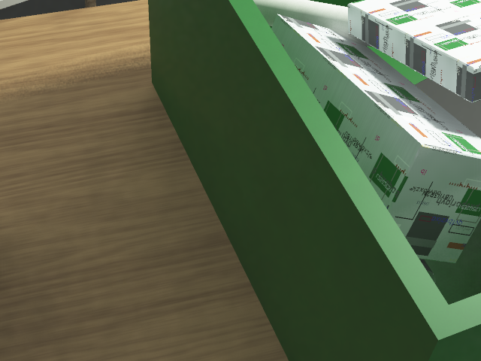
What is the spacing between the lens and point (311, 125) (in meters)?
0.446

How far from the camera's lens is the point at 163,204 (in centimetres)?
68.2

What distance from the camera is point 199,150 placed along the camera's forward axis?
0.673 metres

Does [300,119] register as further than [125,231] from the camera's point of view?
No

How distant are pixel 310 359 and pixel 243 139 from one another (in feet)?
0.490

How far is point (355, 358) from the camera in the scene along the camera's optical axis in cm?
47.4

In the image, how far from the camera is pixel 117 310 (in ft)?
2.036

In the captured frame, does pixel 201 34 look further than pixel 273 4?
No

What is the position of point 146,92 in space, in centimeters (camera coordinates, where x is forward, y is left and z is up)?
(75.8, 8.4, 7.8)

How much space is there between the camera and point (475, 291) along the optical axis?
642 mm

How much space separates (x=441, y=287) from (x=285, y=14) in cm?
24.0

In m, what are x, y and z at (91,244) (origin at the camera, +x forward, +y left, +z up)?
(0.656, 0.115, -0.049)

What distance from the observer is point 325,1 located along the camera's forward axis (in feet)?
2.479

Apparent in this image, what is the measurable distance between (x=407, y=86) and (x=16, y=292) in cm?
31.8

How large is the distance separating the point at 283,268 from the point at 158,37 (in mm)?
244

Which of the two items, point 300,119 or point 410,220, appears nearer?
point 300,119

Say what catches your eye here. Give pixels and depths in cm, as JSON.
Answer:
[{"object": "box", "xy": [394, 138], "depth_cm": 47.4}]

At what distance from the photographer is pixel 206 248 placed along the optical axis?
0.658 metres
